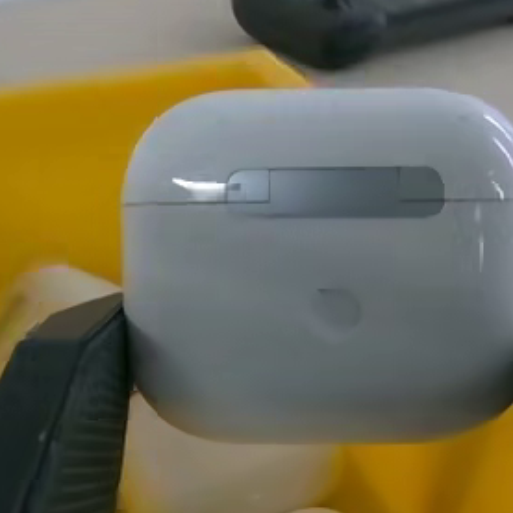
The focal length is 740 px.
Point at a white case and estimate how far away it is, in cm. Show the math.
Location: (332, 263)
Edge pixels: (332, 89), (332, 441)
Apparent size = 441 - 89 = 352 px
True size ≈ 4.4 cm
Distance = focal length · true size / apparent size = 740 · 4.4 / 352 = 9.3 cm
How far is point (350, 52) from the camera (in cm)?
49.8
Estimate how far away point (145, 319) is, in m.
0.09
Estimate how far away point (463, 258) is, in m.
0.09
